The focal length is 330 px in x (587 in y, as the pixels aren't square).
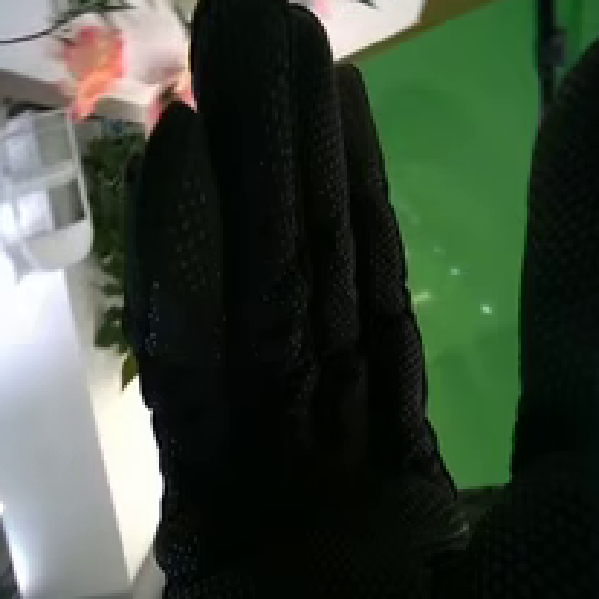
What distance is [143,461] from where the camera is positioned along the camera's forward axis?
3032 mm

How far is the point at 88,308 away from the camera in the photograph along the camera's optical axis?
267.2cm

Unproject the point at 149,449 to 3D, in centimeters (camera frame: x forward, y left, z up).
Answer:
(311.8, 141.5, -79.6)

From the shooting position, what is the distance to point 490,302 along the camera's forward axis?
1.301 m

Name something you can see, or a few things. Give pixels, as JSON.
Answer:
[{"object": "orange-pink flower", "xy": [91, 68]}]

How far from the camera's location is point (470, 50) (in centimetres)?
118.8

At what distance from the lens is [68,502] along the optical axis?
9.017 ft

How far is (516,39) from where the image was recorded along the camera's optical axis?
3.857 ft

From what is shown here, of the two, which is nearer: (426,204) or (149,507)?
(426,204)

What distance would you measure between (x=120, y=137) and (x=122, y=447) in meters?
1.492

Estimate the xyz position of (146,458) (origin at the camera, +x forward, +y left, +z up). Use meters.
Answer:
(3.073, 1.421, -0.830)

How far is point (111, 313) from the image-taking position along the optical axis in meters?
2.851

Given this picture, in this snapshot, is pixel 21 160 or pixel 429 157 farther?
pixel 21 160

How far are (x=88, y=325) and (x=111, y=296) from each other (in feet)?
0.820

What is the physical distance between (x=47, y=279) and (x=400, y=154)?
2.660 meters

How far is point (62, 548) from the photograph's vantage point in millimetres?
2801

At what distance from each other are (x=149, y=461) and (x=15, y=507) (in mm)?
1007

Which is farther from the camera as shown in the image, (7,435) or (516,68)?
(7,435)
